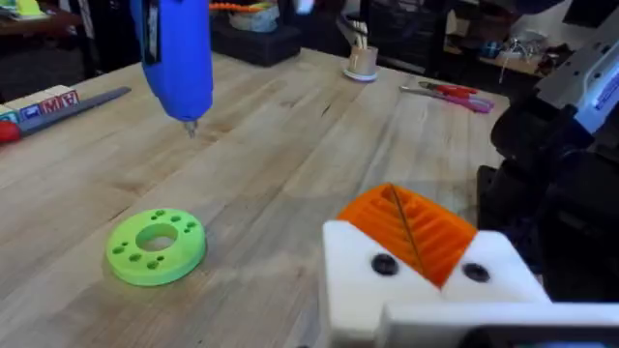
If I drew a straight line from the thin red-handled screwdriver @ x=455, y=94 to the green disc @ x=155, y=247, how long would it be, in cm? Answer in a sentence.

The thin red-handled screwdriver @ x=455, y=94 and the green disc @ x=155, y=247 are 69.9 cm apart.

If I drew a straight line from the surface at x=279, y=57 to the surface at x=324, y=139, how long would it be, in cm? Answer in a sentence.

The surface at x=279, y=57 and the surface at x=324, y=139 are 36.3 cm apart.

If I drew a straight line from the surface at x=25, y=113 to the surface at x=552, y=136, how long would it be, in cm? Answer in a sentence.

The surface at x=25, y=113 and the surface at x=552, y=136 are 67.0 cm apart.

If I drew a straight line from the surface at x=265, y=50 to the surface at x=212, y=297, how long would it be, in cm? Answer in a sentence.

The surface at x=265, y=50 and the surface at x=212, y=297 are 61.2 cm apart.

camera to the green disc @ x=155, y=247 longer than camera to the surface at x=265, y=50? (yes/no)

No

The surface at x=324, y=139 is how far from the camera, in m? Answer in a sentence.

The range from the camera to the surface at x=324, y=139 is 0.577 m.

